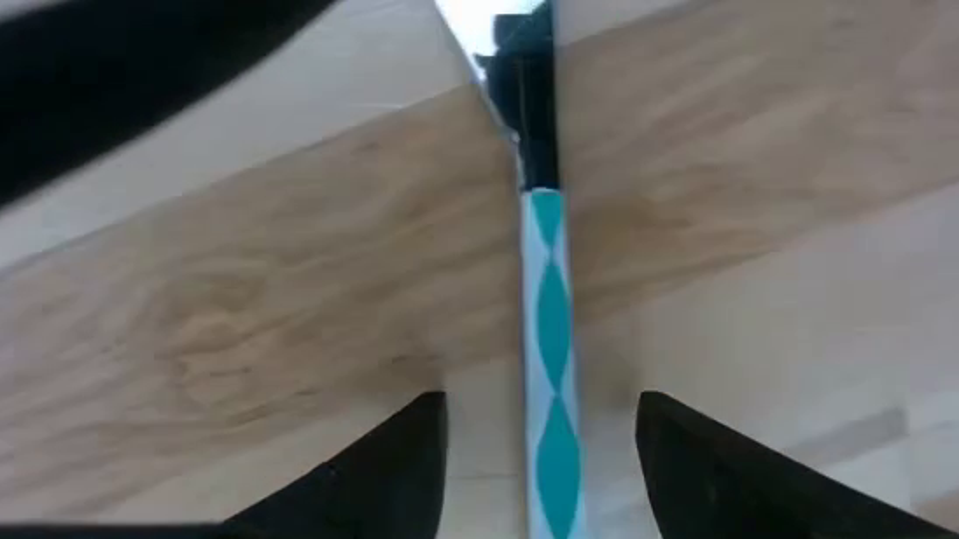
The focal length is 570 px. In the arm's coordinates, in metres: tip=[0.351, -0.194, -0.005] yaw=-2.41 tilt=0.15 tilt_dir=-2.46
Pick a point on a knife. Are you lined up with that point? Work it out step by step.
Knife: at (499, 27)
Going straight down, the gripper lands at: (547, 419)
Offset right in the picture ~ -0.008 m
Offset up in the picture ~ 0.069 m
Picture right, in the arm's axes = (cos(yaw), sin(yaw)) = (cos(-2.41), sin(-2.41)) = (-0.744, -0.668)
Picture up, in the arm's axes = (-sin(yaw), cos(yaw)) = (0.668, -0.744)
Move = offset right * picture right + offset up * picture up = -0.008 * (-0.744, -0.668) + 0.069 * (0.668, -0.744) = (0.052, -0.046) m
Target = tip + move = (0.351, -0.194) + (0.052, -0.046) = (0.403, -0.240) m
Length of the move = sqrt(0.052**2 + (-0.046)**2) = 0.069 m
Lined up (within 0.02 m)? 0.069 >= 0.02, so no
